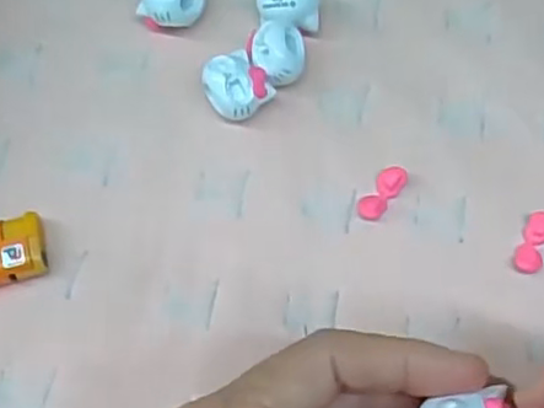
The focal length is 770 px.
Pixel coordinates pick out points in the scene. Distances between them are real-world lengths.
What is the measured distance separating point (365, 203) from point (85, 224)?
10.5 centimetres

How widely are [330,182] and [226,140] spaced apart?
4.4 centimetres

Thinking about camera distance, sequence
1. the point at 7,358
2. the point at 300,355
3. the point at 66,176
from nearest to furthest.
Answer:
the point at 300,355 → the point at 7,358 → the point at 66,176

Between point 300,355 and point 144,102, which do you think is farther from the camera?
point 144,102

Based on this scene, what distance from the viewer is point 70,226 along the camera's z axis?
0.288 metres

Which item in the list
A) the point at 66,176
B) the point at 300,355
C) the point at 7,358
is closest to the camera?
the point at 300,355

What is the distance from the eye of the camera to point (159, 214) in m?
0.288

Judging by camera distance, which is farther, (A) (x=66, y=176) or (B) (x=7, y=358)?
(A) (x=66, y=176)

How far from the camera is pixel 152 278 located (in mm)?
278

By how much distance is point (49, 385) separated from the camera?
0.265m

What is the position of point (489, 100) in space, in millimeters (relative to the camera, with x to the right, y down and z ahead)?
(87, -41, 304)

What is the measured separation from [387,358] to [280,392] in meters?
0.030

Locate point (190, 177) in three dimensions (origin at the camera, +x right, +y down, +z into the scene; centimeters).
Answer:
(-3.1, -1.0, 29.3)

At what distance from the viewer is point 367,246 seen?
282 millimetres

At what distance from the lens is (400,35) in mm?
317

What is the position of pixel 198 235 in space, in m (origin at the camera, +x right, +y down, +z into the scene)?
(-0.027, 0.012, 0.284)

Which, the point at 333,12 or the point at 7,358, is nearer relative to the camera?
the point at 7,358

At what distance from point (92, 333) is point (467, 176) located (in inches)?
5.91

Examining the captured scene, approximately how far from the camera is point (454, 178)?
291mm

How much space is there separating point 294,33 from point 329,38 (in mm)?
24

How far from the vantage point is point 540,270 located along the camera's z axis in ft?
0.908

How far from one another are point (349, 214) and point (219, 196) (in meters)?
0.050

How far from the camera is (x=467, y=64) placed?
0.310 m
